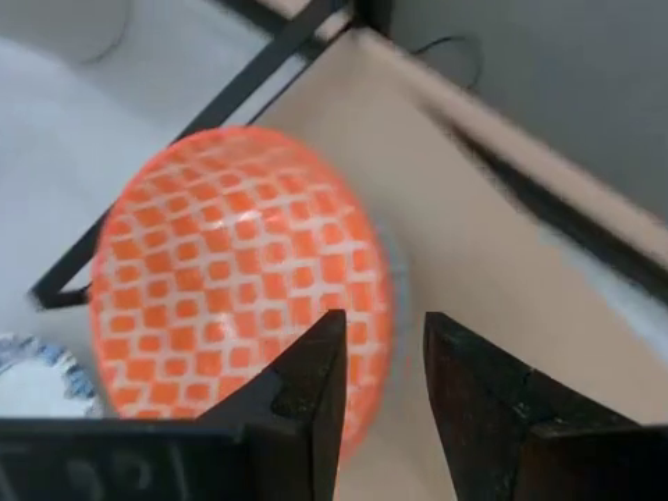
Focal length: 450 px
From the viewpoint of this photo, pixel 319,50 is 21.9 cm away.
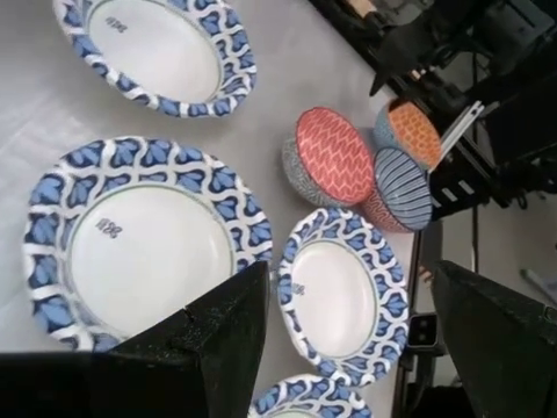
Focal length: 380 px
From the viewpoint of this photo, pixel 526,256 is 285.7 cm away.
